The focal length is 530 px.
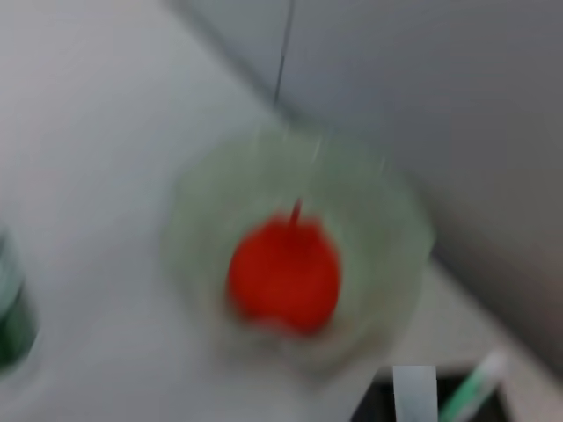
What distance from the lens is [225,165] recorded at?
0.464 m

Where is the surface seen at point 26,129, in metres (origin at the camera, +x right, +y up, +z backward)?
(-0.253, 0.080, -0.522)

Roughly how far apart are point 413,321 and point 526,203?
132 millimetres

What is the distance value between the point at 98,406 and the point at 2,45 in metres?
0.435

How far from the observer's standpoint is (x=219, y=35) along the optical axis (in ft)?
2.146

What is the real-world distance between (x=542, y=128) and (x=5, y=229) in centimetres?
42.9

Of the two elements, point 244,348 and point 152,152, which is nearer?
point 244,348

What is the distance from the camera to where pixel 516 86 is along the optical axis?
0.387 metres

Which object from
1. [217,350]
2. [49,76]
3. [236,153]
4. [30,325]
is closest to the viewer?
[30,325]

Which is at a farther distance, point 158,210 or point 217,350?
point 158,210

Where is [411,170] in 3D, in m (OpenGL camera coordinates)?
(0.118, 0.039, -0.509)

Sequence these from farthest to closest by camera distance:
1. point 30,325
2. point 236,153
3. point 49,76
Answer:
point 49,76 → point 236,153 → point 30,325

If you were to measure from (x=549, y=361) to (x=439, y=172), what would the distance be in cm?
20.2

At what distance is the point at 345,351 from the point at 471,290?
17.2 centimetres

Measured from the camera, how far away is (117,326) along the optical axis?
15.97 inches

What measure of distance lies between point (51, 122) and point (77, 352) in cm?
25.2

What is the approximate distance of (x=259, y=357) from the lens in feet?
1.332

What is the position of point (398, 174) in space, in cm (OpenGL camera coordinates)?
(10.9, 3.7, -52.3)

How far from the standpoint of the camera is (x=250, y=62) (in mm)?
627

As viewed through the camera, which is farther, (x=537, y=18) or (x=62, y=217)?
(x=62, y=217)

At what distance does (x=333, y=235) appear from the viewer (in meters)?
0.485

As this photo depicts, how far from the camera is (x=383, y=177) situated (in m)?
0.482

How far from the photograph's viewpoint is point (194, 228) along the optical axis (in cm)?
43.5
